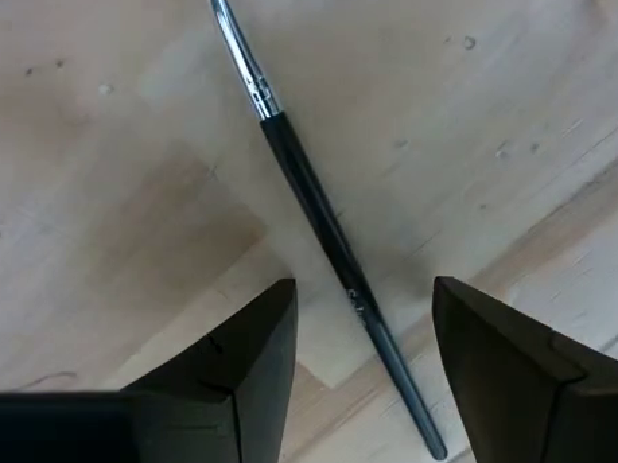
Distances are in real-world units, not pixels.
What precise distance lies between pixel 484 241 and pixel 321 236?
0.137 ft

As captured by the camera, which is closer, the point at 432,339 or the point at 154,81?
the point at 154,81

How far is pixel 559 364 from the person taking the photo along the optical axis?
0.211 feet

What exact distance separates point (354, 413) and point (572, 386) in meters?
0.075

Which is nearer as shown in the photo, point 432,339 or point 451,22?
point 451,22

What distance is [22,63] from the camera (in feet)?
0.308

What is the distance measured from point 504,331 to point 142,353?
0.288 ft

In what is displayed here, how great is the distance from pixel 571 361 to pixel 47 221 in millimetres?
110

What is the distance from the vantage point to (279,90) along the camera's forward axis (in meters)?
0.097

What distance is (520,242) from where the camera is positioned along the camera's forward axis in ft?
0.361

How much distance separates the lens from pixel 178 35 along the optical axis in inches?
3.67

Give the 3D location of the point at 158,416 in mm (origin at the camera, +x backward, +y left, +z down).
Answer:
(-40, 13, 17)

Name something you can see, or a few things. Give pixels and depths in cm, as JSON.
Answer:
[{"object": "thin dark-handled brush", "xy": [314, 209], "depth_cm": 10.5}]

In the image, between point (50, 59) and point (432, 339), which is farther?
point (432, 339)

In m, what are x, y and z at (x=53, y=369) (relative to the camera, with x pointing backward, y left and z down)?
(-0.115, 0.065, 0.035)

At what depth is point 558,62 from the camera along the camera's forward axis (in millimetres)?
97

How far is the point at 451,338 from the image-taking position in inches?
3.97

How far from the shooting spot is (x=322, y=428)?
12.5 centimetres
